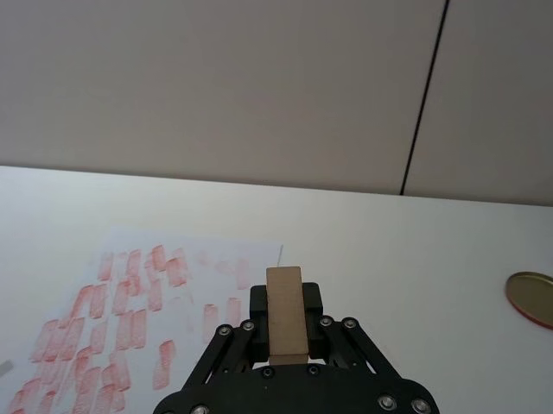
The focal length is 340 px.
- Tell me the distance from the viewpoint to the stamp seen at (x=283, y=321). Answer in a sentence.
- I'd estimate 14.8cm.
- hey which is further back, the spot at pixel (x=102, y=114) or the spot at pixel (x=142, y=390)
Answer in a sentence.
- The spot at pixel (x=102, y=114) is the more distant one.
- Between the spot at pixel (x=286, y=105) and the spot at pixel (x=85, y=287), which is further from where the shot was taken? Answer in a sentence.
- The spot at pixel (x=286, y=105) is the more distant one.
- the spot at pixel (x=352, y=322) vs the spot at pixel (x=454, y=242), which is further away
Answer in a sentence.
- The spot at pixel (x=454, y=242) is the farther one.
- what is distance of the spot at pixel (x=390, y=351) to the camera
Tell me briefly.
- 29.0cm from the camera.
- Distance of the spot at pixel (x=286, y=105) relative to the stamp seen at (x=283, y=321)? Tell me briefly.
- 30.1cm
